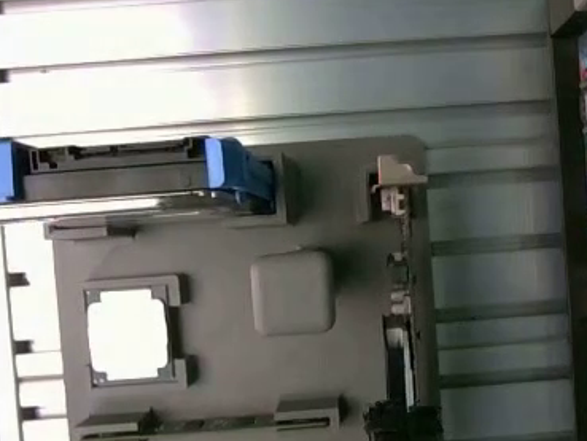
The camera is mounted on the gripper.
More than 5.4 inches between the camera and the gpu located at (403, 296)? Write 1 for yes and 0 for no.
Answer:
1
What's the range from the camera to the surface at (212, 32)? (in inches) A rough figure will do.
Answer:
I'd say 15 inches.
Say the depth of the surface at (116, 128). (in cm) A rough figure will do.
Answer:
About 38 centimeters.
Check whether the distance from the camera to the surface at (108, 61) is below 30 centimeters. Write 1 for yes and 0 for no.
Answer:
0
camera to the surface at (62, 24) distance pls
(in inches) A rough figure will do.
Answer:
It's roughly 15 inches from the lens.
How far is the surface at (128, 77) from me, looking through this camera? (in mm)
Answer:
That's 383 millimeters.
